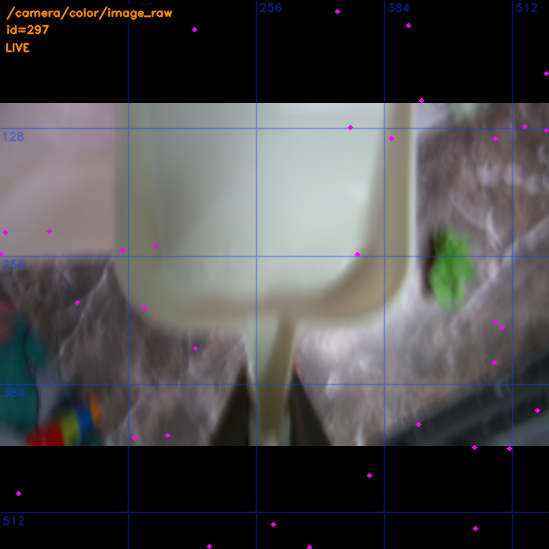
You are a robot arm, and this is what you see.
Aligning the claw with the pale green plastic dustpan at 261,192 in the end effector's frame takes 2 millimeters to the left and 77 millimeters up.
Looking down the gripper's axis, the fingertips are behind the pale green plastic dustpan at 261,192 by 34 millimeters.
